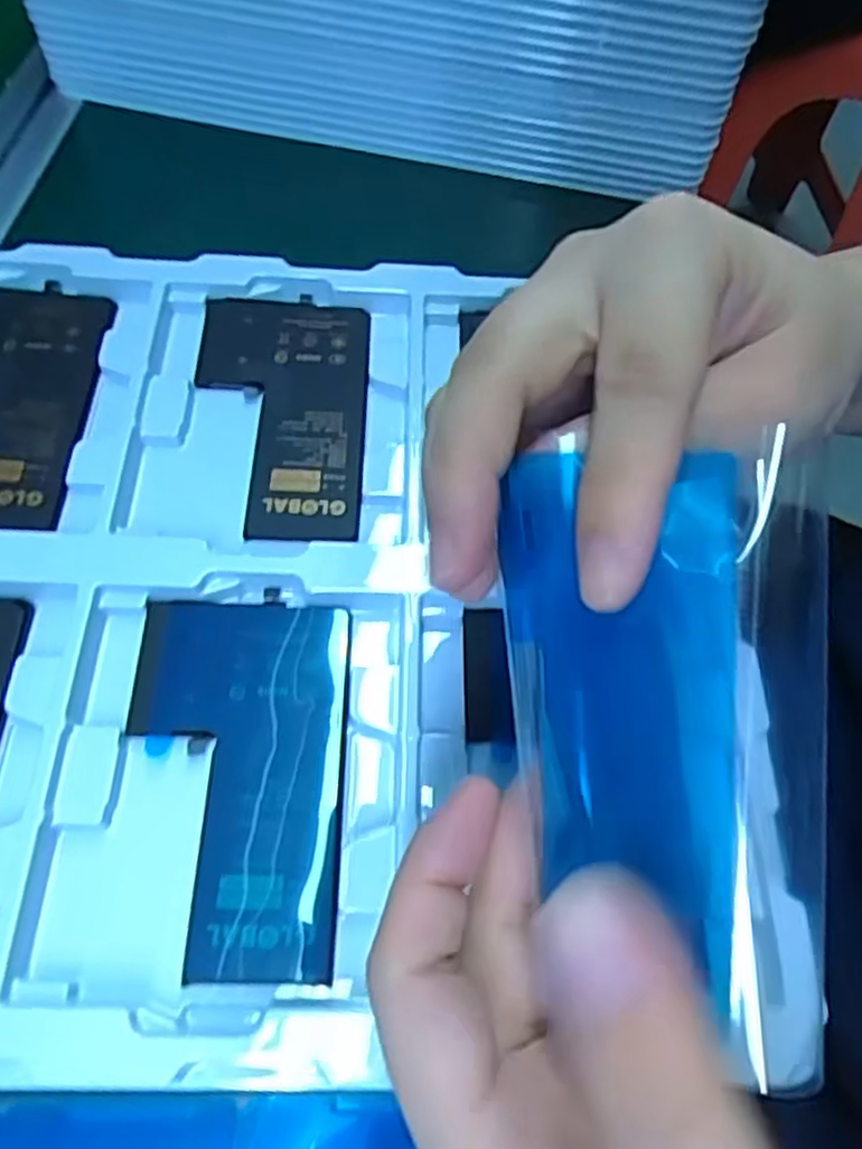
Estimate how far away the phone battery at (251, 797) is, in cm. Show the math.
Edges: (239, 604), (229, 984)
Actual size ≈ 11.2 cm
Size in the image = √((239 - 229)² + (984 - 604)²) = 380 px
Focal length ≈ 760 px
Depth = focal length · actual size / size in the image = 760 · 11.2 / 380 = 22.4 cm
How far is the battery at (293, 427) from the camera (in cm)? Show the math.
Edges: (282, 301), (282, 542)
Actual size ≈ 9.1 cm
Size in the image = 542 - 301 = 241 px
Depth = focal length · actual size / size in the image = 760 · 9.1 / 241 = 28.7 cm
